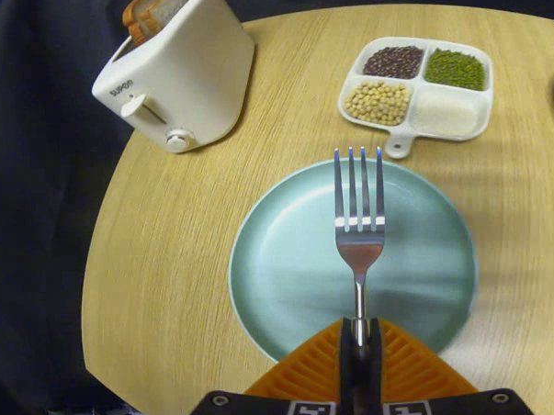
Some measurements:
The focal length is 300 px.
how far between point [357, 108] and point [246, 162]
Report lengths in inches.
about 5.7 in
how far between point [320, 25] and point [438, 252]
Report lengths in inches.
about 17.5 in
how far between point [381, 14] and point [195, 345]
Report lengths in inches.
about 23.5 in
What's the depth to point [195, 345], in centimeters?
about 29.3 cm
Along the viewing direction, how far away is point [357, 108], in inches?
about 11.7 in
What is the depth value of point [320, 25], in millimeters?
about 414 mm
